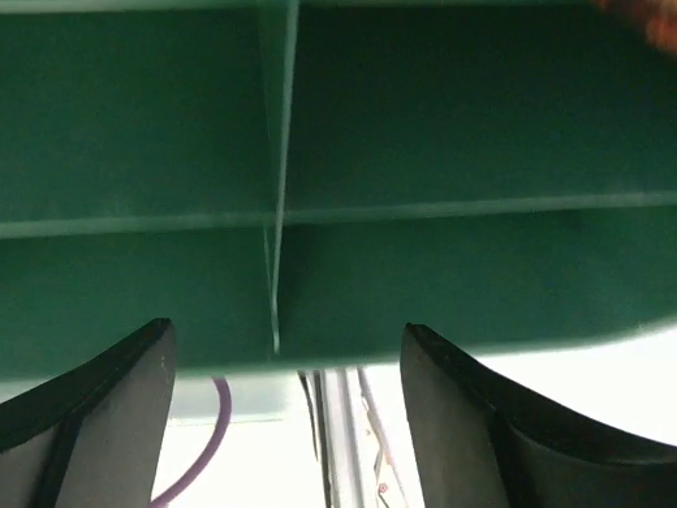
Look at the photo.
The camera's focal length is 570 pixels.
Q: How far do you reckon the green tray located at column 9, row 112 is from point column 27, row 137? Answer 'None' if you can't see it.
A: about 0.9 centimeters
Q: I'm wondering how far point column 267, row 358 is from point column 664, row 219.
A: about 12.2 centimeters
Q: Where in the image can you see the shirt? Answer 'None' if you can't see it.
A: None
